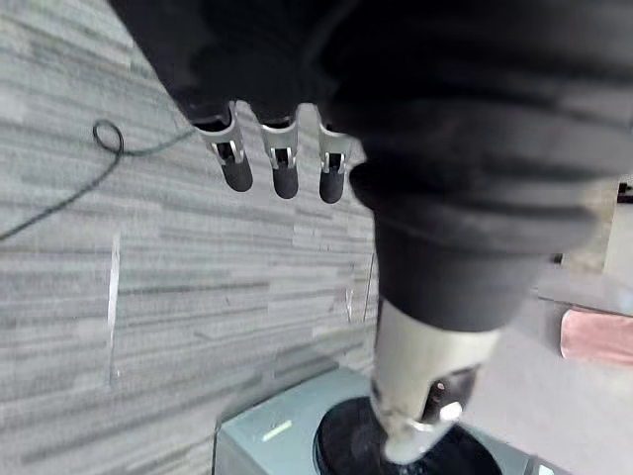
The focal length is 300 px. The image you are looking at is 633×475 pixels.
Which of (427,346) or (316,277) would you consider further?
(316,277)

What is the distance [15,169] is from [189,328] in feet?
1.477

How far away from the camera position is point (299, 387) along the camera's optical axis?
1.072 m

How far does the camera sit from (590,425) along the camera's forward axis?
1.432 metres

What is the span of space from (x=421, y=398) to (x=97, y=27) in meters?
0.758

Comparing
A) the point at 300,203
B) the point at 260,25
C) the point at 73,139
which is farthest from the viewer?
the point at 300,203

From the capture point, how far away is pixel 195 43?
0.065m

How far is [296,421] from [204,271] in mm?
553

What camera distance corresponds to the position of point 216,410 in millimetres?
826

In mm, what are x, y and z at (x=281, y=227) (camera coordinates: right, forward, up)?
(-131, 906, 61)

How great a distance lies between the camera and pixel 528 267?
0.068 m

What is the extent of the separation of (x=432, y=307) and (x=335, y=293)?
1.089 meters

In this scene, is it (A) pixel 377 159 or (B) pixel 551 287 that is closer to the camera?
(A) pixel 377 159

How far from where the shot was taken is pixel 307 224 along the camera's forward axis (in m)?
0.984

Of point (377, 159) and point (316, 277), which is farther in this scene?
point (316, 277)

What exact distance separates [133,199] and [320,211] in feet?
1.848

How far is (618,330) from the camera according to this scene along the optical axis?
125.3 centimetres

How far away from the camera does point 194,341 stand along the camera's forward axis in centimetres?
75.3

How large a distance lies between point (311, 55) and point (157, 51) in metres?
0.038

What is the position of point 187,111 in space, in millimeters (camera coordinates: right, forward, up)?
(-47, 102, 47)

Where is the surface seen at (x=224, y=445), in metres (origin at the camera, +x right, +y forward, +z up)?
(-0.272, 0.811, -0.540)

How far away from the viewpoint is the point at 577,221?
6.3cm

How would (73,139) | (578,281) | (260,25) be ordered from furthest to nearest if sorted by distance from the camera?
(578,281)
(73,139)
(260,25)
